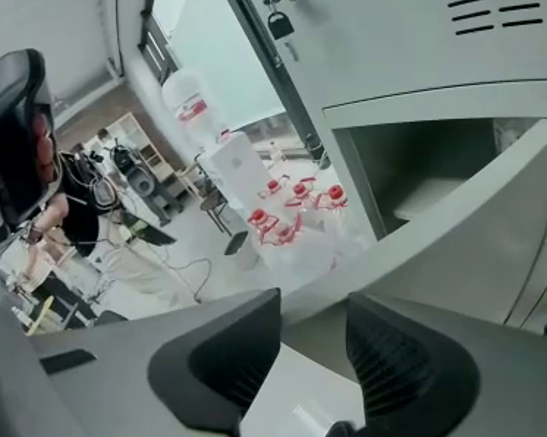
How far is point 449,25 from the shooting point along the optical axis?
91mm

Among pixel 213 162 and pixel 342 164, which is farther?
pixel 213 162

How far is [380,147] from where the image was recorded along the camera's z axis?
1.149 feet

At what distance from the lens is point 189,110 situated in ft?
3.949

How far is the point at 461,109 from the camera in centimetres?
13.3

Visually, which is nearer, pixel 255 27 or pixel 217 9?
pixel 255 27

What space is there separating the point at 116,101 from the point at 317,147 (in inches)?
165.07

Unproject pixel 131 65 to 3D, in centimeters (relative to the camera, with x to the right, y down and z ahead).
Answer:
(-240.2, -229.9, 281.0)

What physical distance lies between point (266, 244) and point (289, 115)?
0.923 meters

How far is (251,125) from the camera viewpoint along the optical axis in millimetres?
2314

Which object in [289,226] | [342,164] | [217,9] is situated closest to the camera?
[342,164]

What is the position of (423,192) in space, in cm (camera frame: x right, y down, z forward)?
(27.8, -4.1, 35.2)

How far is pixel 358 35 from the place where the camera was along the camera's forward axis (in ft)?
0.496

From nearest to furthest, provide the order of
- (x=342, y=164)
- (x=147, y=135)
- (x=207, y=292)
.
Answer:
(x=342, y=164) → (x=207, y=292) → (x=147, y=135)

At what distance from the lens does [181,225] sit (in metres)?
3.232

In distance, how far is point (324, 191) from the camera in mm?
1120

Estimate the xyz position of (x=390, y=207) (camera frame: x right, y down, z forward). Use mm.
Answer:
(217, -16, 374)

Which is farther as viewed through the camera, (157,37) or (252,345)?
(157,37)

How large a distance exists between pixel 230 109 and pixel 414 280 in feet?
8.269

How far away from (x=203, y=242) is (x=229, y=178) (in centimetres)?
131.5

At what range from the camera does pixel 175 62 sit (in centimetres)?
235.0

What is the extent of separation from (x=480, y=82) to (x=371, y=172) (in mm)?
244

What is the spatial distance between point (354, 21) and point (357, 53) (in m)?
0.032
